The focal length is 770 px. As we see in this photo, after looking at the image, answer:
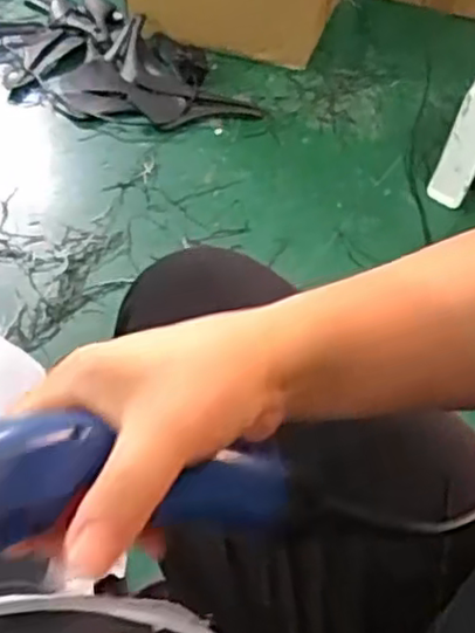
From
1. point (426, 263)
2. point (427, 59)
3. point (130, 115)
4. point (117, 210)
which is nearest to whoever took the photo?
point (426, 263)

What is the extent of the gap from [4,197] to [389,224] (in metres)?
0.584

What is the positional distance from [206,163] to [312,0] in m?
0.404

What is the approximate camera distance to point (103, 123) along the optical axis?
1273mm

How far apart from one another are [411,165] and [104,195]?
491 mm

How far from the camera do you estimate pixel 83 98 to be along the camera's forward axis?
128.7cm

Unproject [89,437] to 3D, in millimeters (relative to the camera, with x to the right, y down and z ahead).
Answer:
(-54, 43, 285)

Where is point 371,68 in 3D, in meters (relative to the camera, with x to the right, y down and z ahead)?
(0.253, -0.470, 1.412)

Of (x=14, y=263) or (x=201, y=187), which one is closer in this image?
(x=14, y=263)

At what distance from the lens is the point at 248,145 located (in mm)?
1250

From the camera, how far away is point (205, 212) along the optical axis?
45.29 inches

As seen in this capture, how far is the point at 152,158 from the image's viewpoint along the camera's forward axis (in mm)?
1225

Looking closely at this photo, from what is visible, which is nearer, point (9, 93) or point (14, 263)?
point (14, 263)

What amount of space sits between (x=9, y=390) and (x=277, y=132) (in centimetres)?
63.2

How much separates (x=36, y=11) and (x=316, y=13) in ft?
1.888

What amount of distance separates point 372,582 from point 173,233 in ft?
2.522

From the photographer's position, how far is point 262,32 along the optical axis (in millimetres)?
1383

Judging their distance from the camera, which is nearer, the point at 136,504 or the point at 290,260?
the point at 136,504

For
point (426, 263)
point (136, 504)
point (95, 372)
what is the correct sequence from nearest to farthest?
point (136, 504) → point (95, 372) → point (426, 263)

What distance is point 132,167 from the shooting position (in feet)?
3.970

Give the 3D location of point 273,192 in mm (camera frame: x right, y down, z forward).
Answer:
(56, -196, 1187)

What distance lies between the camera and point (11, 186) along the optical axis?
1.159m

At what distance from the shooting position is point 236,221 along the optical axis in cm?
113.7
